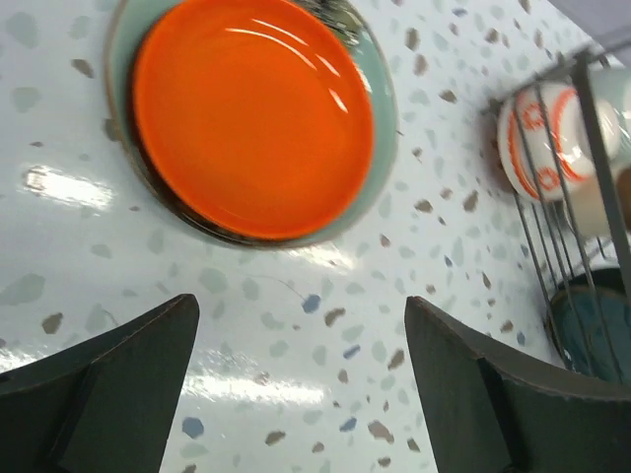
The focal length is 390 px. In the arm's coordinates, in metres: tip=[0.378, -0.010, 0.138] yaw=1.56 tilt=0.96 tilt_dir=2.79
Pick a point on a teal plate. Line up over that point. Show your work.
Teal plate: at (134, 17)
Going straight down, the gripper lands at: (228, 282)
Error right in the picture ≈ -0.061 m
Error up in the picture ≈ 0.153 m
Picture right, in the arm's axes = (cos(yaw), sin(yaw)) = (cos(1.56), sin(1.56)) = (0.011, 1.000)
Picture up, in the arm's axes = (-sin(yaw), cos(yaw)) = (-1.000, 0.011)
Move = error right * picture right + error up * picture up = -0.061 * (0.011, 1.000) + 0.153 * (-1.000, 0.011) = (-0.154, -0.059) m
Target = tip + move = (0.378, -0.010) + (-0.154, -0.059) = (0.224, -0.069) m
Length of the move = sqrt((-0.154)^2 + (-0.059)^2) = 0.165 m
Lined up before the move (within 0.02 m)? 0.165 >= 0.02, so no
